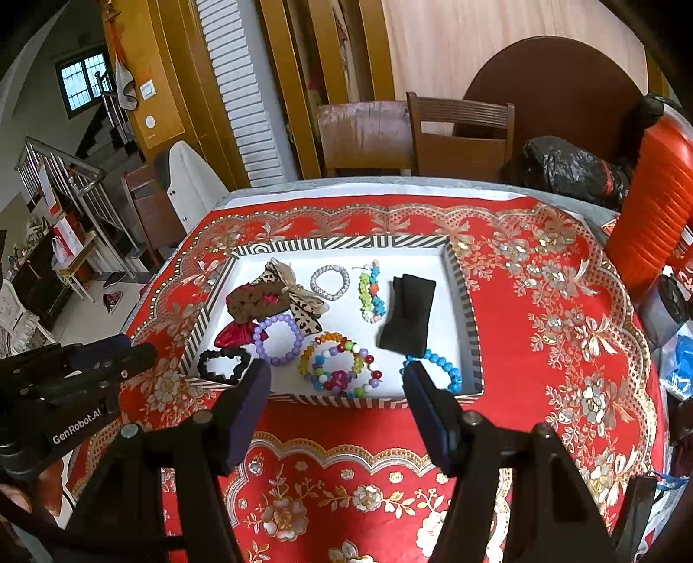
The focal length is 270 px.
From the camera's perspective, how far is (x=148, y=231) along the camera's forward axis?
38.27 inches

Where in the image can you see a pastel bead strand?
[371, 296]

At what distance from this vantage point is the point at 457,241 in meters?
0.389

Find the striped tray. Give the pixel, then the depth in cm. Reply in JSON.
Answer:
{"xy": [463, 303], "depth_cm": 28.2}

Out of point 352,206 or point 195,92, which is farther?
point 195,92

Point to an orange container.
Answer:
(653,203)

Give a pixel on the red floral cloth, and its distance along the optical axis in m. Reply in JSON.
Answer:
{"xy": [541, 312], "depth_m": 0.277}

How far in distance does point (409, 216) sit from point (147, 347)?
0.438 m

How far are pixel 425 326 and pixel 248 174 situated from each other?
1.173m

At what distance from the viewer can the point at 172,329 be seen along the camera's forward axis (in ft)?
1.181

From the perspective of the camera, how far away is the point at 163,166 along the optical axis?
78.1 centimetres

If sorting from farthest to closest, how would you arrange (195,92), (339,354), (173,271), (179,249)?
(195,92)
(179,249)
(173,271)
(339,354)

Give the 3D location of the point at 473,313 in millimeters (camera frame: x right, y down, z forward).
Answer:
(148, 18, 256)

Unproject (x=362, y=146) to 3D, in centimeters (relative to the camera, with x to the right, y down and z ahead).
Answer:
(10.5, -56.4, 88.0)

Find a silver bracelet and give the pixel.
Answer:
(330, 282)

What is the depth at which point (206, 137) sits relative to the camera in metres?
0.914

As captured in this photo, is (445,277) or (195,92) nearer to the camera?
(445,277)

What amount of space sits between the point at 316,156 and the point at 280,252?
31.72 inches

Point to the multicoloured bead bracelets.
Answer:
[339,364]

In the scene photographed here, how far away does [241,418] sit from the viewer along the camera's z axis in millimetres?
82

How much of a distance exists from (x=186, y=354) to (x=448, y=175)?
3.027ft

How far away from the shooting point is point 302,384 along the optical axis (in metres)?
0.274

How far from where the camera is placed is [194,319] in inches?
14.45
